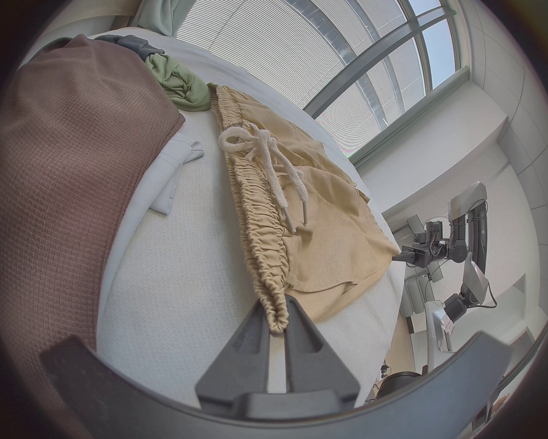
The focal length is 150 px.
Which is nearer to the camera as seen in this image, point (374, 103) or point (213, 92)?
point (213, 92)

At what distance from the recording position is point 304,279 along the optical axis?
0.421ft

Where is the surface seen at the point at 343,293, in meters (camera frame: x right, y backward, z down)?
(0.087, -0.161, 0.091)

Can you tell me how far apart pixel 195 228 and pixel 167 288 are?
0.045 m

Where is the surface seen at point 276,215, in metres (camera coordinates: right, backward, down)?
(0.002, -0.105, -0.003)

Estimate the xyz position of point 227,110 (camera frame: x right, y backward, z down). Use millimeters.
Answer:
(-55, -149, -132)

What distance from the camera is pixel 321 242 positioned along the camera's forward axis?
0.178 meters

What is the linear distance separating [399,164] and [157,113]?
92.72 inches

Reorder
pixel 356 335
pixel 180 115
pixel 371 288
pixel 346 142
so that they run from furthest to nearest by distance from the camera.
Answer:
pixel 346 142, pixel 371 288, pixel 356 335, pixel 180 115

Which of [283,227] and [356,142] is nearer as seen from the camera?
[283,227]

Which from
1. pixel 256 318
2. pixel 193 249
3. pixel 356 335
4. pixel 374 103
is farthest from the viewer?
pixel 374 103

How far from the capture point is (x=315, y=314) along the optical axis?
0.376ft

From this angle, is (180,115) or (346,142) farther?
(346,142)

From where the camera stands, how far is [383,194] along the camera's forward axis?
1.717 m

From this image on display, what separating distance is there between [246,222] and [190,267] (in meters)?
0.046

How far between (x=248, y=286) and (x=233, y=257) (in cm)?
2.5

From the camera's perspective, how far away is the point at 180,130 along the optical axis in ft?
0.424

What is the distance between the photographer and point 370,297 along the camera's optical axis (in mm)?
217

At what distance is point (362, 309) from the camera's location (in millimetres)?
181

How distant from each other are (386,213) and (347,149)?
3.525 feet

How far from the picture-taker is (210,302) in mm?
79

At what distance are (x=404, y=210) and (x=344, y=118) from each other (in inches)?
67.45

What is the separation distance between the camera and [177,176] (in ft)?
0.337
